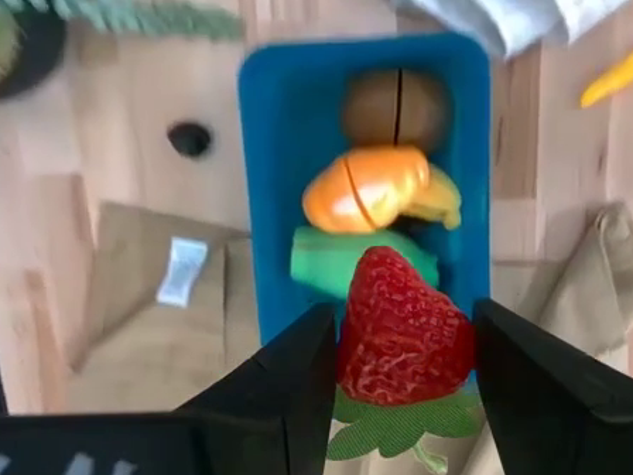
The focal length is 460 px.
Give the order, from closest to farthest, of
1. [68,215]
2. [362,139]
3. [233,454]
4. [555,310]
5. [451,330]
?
1. [233,454]
2. [451,330]
3. [362,139]
4. [555,310]
5. [68,215]

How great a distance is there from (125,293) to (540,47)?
32.5 cm

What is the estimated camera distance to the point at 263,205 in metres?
0.261

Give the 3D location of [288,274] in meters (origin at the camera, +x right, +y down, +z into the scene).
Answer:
(-0.016, 0.023, 0.290)

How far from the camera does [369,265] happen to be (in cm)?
10.8

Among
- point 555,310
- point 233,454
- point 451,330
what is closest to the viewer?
point 233,454

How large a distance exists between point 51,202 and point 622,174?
0.386 meters

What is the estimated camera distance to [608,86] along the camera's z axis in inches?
10.16

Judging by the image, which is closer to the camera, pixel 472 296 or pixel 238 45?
pixel 472 296

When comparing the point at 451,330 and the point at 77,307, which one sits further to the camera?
the point at 77,307

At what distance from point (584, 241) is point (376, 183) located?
0.151 metres

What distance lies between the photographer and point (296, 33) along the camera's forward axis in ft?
0.950

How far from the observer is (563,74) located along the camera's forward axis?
26.7 centimetres

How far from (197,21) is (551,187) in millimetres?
248

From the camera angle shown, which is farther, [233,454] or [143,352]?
[143,352]

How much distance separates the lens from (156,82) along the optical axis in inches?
12.30

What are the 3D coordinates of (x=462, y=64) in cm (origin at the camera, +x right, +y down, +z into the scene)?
(7.6, -9.0, 23.1)

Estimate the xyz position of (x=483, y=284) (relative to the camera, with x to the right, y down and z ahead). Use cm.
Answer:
(9.2, 2.6, 24.2)

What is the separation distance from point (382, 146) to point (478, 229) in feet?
0.231

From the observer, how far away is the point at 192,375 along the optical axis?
33.9cm

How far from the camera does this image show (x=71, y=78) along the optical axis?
32.3 centimetres

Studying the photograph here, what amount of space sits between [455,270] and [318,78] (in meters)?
0.147

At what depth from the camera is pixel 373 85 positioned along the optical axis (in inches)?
9.77
